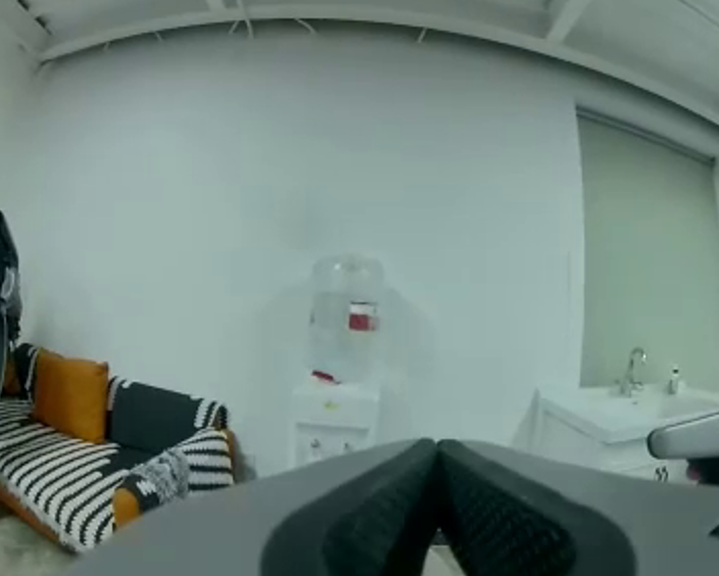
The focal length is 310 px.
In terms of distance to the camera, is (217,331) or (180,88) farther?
(180,88)

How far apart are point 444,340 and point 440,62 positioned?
5.025 ft

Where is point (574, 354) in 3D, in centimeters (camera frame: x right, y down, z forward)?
(102.2, 33.7, 123.0)

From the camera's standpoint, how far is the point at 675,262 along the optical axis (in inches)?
53.33

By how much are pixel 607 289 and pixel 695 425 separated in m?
1.708

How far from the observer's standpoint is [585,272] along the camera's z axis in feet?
4.543

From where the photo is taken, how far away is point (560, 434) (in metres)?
1.005

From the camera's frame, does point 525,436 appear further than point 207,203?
No

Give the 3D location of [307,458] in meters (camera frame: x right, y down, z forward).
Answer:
(-0.196, 0.579, 1.004)

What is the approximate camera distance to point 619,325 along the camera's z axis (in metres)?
1.336

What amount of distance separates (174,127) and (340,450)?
5.958 feet

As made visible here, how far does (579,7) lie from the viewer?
0.952 metres

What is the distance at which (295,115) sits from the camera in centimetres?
149.4

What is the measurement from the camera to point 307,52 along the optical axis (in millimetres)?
1548

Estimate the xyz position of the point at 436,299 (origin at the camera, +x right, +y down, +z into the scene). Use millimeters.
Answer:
(333, 51, 1320)

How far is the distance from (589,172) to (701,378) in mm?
1674

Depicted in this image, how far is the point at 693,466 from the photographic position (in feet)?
0.395

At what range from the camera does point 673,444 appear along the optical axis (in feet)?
0.424

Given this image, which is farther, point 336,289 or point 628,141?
point 628,141

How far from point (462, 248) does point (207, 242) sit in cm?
120.1

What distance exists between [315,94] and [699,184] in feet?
9.416
